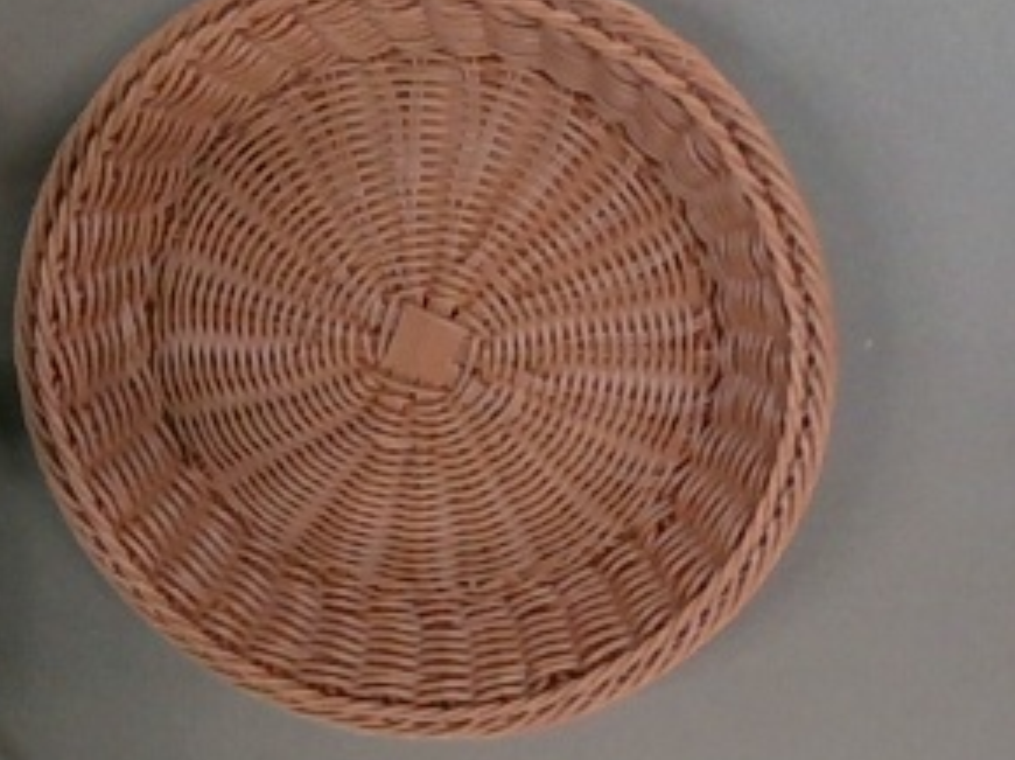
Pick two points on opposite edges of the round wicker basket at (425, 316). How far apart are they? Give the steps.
Real size: about 28.9 cm
Edges: (19, 341), (831, 341)
Size in pixels = 831 - 19 = 812 px
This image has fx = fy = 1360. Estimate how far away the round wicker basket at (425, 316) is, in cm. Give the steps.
Depth = focal length * real size / size in pixels = 1360 * 28.9 / 812 = 48.4 cm
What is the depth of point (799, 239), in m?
0.45
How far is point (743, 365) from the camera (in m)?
0.50
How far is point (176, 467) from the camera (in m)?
0.54
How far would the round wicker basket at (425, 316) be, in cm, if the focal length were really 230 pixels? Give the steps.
Depth = focal length * real size / size in pixels = 230 * 28.9 / 812 = 8.2 cm
